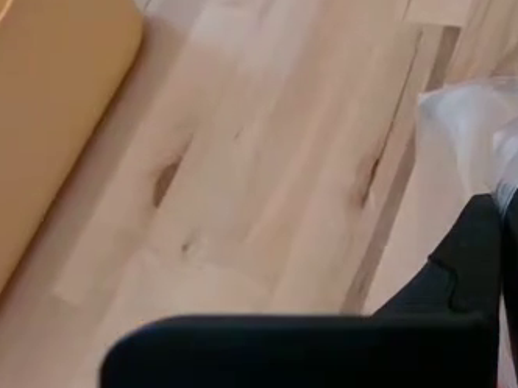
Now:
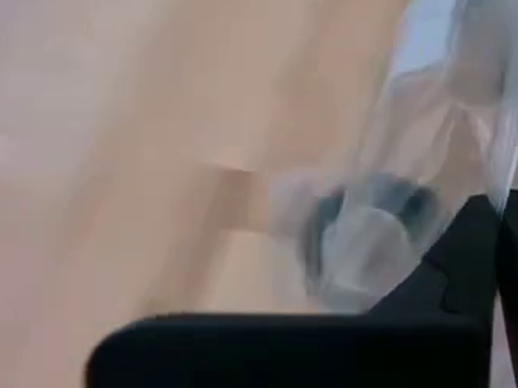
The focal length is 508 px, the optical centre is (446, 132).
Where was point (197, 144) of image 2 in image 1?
[396, 7]
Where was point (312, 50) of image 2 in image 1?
out of view
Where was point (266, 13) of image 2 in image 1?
out of view
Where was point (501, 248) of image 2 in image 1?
on the gripper
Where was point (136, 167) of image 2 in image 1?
[339, 32]
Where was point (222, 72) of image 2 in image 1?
out of view
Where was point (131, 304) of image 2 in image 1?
[341, 160]
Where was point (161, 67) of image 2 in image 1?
out of view
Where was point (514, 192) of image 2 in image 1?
on the gripper
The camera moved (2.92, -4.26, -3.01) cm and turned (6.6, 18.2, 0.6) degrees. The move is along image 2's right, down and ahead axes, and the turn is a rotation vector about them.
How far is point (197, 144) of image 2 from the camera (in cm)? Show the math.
Same point in image 1: (396, 7)
Lens distortion: small
Without the rotation = (396, 7) rotated by (-6.6, -18.2, -0.6) degrees = (224, 61)
Shift in y = 61 - 144 = -83 px
Pixels from centre = 61 - 132 = -71 px
Depth = (focal length * move down - pixels from centre * move ahead) / shift = (508 * (-4.26) - (-71) * (-3.01)) / (-83) = (-2164.08 - 213.71) / (-83) = -2377.79 / (-83) = 28.6 cm
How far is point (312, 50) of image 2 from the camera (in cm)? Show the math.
Same point in image 1: out of view, so can't triangulate
Depth by eye ≈ 31.7 cm
